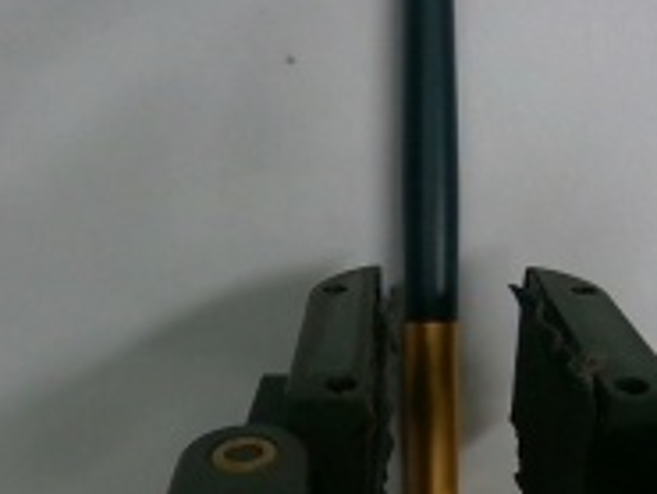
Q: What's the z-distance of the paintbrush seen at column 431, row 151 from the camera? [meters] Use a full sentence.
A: From the viewpoint of this photo, the paintbrush seen at column 431, row 151 is 0.111 metres away.
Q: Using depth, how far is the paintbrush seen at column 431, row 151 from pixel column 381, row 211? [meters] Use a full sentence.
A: The distance from the paintbrush seen at column 431, row 151 to pixel column 381, row 211 is 0.011 metres.
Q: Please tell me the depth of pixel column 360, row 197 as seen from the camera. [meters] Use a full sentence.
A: In this image, the depth of pixel column 360, row 197 is roughly 0.114 metres.
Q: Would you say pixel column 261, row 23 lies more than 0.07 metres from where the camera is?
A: yep
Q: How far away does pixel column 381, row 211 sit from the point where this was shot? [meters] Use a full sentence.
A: Along the camera's viewing axis, pixel column 381, row 211 is 0.114 metres out.
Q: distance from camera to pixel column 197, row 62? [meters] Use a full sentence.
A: Pixel column 197, row 62 lies at roughly 0.114 metres from the camera.
